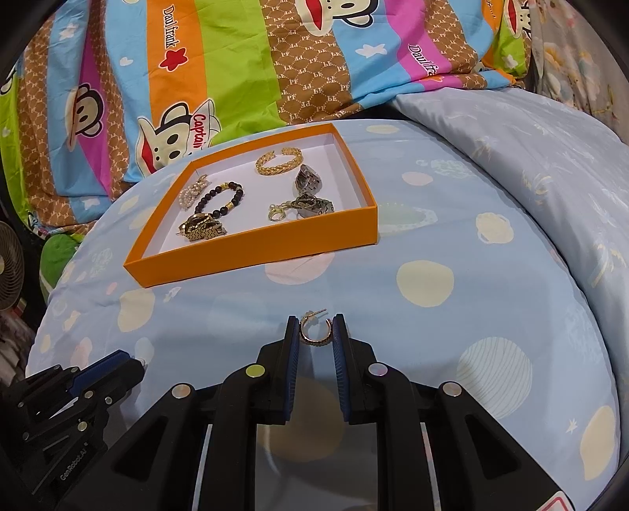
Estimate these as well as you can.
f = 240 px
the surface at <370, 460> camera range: 81mm.
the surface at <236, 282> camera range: 166mm.
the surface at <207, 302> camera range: 159mm.
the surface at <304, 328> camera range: 131mm.
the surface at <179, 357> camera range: 133mm.
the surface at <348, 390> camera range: 68mm.
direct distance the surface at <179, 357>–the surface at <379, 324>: 127mm.
